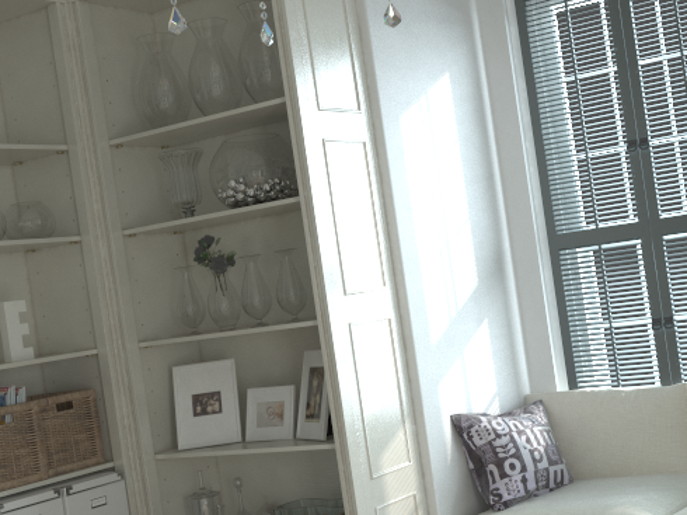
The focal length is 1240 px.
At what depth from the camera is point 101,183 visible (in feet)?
14.9

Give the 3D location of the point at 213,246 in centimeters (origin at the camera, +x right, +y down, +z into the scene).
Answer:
(-49, -4, 477)

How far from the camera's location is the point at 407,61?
177 inches

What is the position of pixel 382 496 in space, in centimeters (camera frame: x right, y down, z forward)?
(13, 79, 409)

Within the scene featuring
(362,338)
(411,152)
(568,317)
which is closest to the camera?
(362,338)

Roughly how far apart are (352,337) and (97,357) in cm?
106

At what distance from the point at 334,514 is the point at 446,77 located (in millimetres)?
1673

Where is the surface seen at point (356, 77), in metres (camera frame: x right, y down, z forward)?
(0.05, -0.61, 4.27)

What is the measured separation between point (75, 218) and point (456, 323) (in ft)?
4.68

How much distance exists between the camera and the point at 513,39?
4.91m

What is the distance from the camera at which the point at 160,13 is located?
4856 millimetres

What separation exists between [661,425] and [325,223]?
4.83ft

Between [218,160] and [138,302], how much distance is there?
0.67 m

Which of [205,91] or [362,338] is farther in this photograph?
[205,91]

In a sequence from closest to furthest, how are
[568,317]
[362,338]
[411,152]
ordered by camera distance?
[362,338], [411,152], [568,317]

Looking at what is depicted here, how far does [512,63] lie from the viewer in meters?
4.90

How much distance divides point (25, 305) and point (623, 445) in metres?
2.28

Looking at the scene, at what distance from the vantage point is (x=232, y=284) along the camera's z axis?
4.57m

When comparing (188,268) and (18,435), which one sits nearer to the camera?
(18,435)

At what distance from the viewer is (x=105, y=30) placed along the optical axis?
468cm

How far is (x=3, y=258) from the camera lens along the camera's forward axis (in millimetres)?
4695

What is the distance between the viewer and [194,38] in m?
4.76

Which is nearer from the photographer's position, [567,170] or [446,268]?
[446,268]
